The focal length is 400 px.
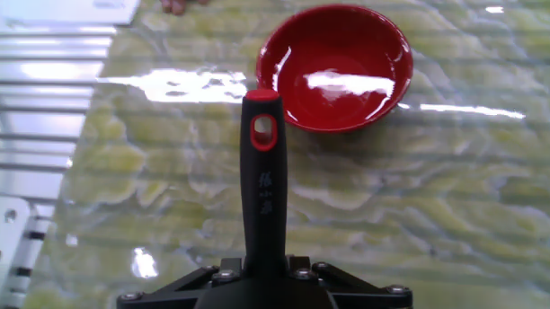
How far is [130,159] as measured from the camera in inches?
16.38

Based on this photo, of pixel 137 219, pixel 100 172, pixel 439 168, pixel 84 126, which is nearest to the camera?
pixel 439 168

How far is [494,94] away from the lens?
1.244 ft

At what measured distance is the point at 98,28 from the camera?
20.06 inches

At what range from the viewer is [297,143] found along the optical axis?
1.291 feet

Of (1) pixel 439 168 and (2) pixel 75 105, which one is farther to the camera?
(2) pixel 75 105

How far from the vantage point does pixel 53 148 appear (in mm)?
439

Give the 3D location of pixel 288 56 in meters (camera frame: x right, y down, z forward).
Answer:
(0.013, -0.098, 0.404)

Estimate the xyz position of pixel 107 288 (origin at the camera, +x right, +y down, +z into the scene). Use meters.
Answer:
(-0.149, 0.119, 0.363)

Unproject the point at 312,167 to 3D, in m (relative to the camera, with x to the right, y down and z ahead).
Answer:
(0.035, 0.012, 0.380)

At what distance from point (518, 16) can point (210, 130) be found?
331mm

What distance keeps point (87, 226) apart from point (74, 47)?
0.788 ft

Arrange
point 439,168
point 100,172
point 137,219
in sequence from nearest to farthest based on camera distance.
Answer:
point 439,168
point 137,219
point 100,172

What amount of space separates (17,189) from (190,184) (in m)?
0.188

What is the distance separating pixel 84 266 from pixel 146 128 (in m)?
0.146

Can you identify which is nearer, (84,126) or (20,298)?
(20,298)

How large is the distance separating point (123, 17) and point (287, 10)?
0.208 metres

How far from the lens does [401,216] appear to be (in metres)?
0.346

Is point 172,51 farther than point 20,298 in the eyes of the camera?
Yes

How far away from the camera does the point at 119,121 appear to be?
0.440 meters

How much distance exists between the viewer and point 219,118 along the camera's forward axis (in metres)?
0.418

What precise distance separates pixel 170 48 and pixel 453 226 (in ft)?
1.159

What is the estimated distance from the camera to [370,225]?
0.348 m
